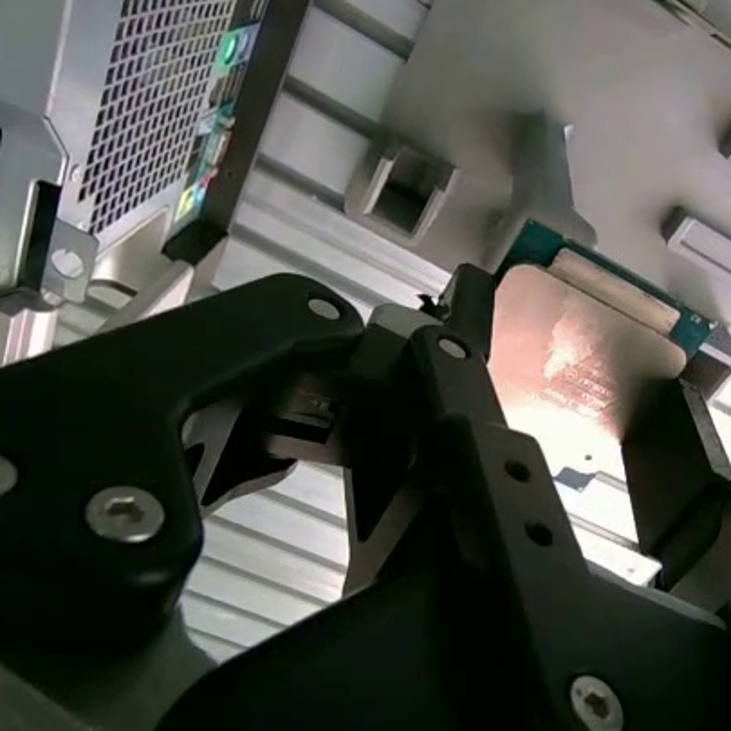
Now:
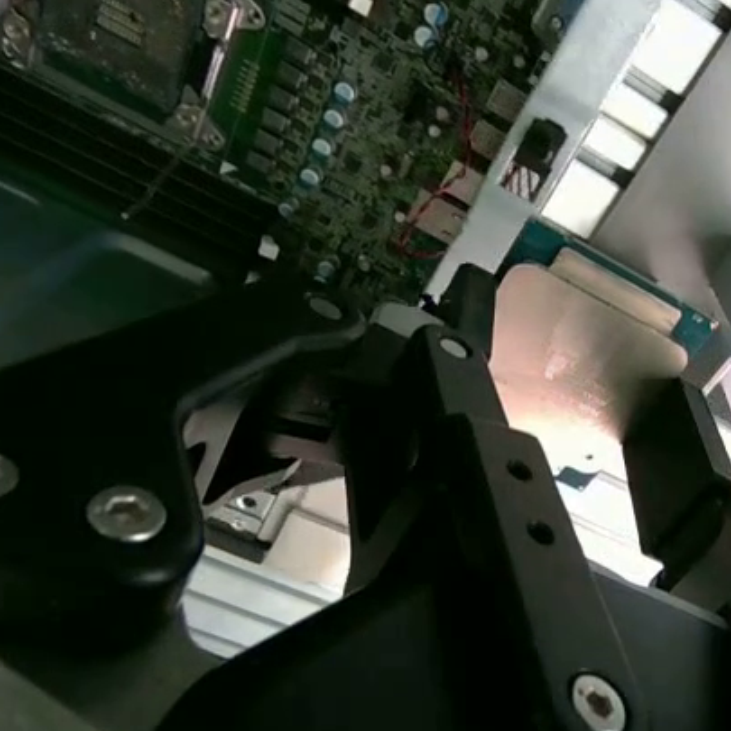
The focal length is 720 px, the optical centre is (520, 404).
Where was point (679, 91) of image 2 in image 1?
out of view
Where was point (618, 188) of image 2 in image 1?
[402, 61]
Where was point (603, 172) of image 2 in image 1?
[385, 42]
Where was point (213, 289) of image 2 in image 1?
out of view
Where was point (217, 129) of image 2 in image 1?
out of view
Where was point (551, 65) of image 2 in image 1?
out of view
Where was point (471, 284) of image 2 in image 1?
on the gripper
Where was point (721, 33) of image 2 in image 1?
out of view
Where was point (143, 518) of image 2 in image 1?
on the gripper
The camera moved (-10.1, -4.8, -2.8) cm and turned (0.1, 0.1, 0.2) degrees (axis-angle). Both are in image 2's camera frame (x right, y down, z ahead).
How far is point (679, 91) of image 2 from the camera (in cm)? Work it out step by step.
Match in image 1: out of view, so can't triangulate
Depth ≈ 32.3 cm
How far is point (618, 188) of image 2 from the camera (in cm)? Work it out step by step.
Match in image 1: (402, 61)
Lens distortion: small
Without the rotation = (402, 61) rotated by (-0.1, -0.1, -0.2) degrees = (400, 63)
Shift in x = 400 − 618 = -218 px
Pixels from centre = 400 − 520 = -120 px
Depth = (focal length × move right − pixels from centre × move ahead) / shift = (720 × (-10.1) − (-120) × (-2.8)) / (-218) = (-7272 − 336) / (-218) = -7608 / (-218) = 34.9 cm
